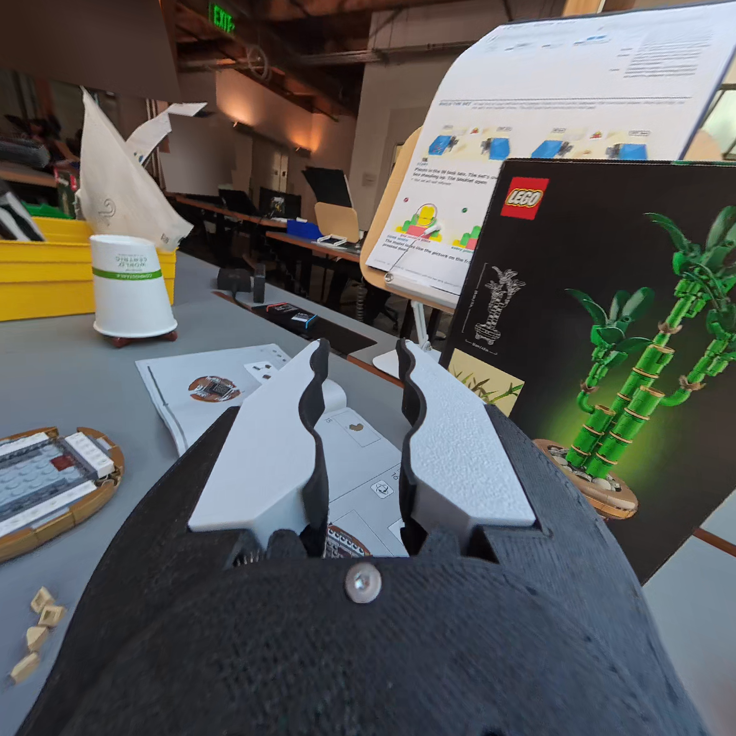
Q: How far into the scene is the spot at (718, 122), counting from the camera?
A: 260.1 cm
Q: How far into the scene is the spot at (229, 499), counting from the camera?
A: 6.7 cm
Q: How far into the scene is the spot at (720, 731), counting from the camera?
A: 16.6 cm
